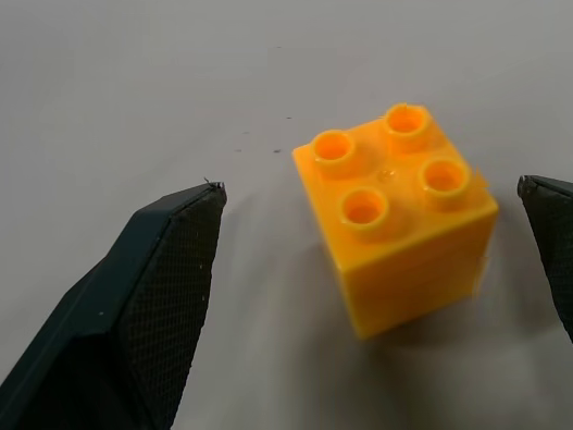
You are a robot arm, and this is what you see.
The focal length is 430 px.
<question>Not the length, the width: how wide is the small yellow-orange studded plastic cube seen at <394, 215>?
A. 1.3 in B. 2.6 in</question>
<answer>A</answer>
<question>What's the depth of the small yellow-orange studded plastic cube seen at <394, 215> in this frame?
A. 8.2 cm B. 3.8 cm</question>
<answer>A</answer>
